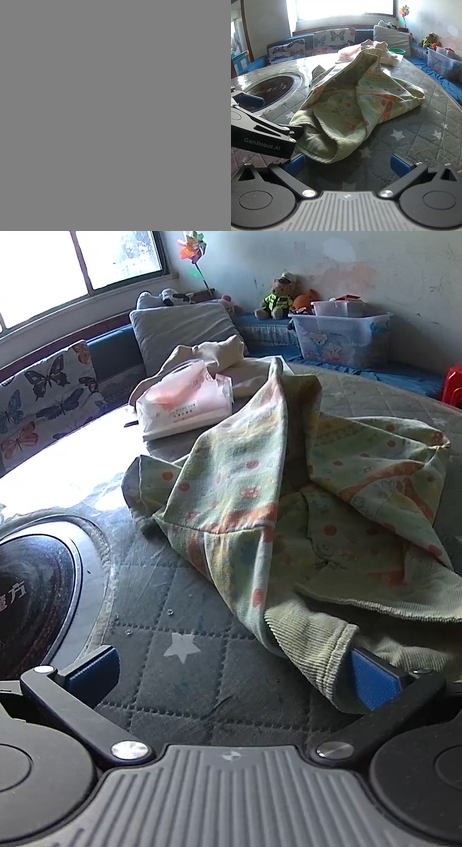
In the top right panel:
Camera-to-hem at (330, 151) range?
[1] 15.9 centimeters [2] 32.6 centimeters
[1]
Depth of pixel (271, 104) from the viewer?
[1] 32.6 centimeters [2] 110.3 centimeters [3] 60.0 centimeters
[1]
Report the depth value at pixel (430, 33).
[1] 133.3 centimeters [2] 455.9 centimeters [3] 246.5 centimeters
[1]
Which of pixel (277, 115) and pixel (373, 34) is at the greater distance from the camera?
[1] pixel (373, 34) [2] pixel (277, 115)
[1]
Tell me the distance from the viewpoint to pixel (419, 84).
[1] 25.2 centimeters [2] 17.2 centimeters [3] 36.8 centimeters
[3]
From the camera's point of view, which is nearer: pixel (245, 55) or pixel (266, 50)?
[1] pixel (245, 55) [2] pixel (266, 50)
[2]
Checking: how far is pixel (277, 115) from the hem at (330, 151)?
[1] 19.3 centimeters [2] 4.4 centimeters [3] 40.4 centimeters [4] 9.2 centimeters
[1]
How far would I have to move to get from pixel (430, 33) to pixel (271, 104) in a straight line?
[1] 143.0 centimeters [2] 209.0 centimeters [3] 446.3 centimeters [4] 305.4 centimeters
[2]
